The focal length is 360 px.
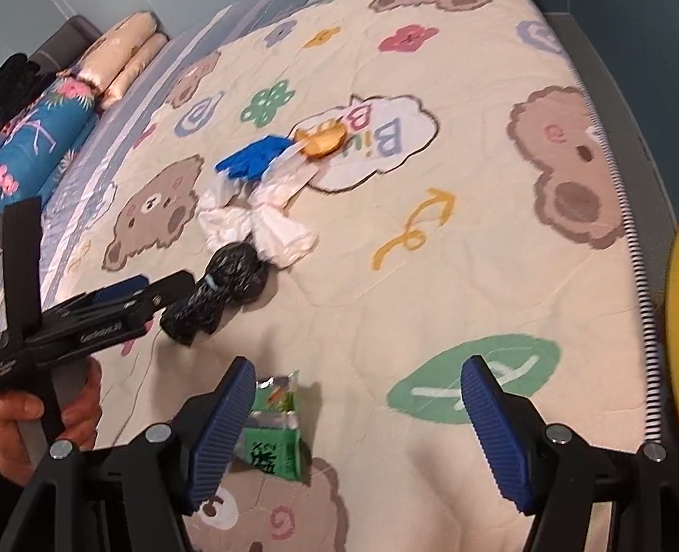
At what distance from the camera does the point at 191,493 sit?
0.064 m

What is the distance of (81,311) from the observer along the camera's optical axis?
0.637 feet

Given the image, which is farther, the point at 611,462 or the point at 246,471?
the point at 246,471

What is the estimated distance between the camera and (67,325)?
0.167 metres

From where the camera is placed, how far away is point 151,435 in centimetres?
7.5

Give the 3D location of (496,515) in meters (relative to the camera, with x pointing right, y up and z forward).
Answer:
(0.084, -0.133, 0.153)

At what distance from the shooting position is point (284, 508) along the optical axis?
0.682 ft

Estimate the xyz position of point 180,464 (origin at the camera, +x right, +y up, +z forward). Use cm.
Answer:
(-3.7, -4.4, 7.0)

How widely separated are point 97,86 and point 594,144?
1.860 metres

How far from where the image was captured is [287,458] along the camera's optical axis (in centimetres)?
21.6

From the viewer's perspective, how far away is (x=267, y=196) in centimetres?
35.7

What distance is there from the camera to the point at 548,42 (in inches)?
12.68

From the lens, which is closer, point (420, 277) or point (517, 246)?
point (517, 246)

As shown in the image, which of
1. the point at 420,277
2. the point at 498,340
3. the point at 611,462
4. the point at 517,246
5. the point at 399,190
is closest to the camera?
the point at 611,462

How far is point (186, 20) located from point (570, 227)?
2.199 m

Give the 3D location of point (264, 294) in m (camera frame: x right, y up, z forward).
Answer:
(-0.067, -0.016, 0.321)

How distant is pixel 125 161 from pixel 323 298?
65.9 centimetres

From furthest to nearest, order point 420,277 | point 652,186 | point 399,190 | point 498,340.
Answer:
point 652,186 > point 399,190 > point 420,277 > point 498,340

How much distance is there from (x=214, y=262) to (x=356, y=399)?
0.581 ft

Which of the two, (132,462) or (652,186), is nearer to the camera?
(132,462)

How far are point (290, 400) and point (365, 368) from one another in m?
0.055

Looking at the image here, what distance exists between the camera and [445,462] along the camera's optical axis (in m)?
0.182

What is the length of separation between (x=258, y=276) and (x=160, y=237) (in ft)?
0.823
